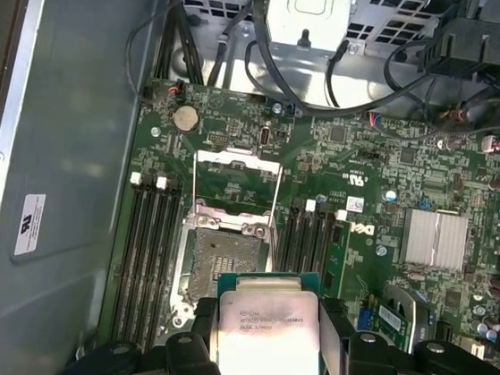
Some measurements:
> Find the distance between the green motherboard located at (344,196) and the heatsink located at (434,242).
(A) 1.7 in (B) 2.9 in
B
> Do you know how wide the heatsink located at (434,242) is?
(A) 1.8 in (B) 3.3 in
A
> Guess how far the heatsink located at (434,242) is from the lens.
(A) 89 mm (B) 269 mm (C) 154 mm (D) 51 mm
B
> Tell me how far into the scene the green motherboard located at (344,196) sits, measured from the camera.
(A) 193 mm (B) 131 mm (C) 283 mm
C
